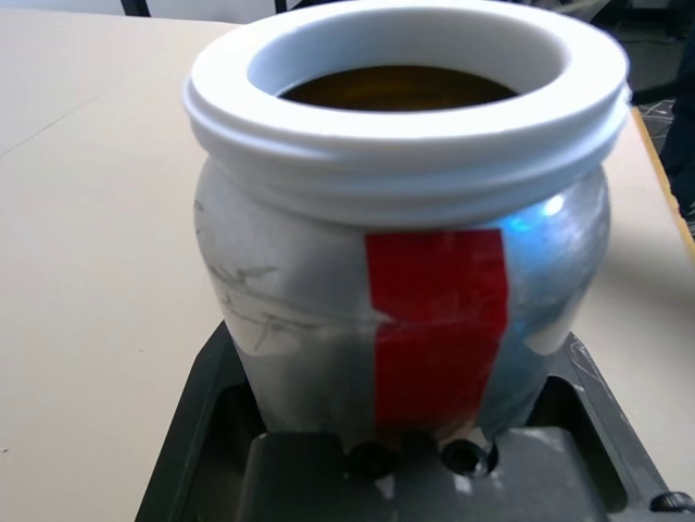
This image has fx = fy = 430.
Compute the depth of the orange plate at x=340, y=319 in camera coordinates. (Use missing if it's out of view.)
missing

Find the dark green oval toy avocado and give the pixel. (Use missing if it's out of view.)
missing

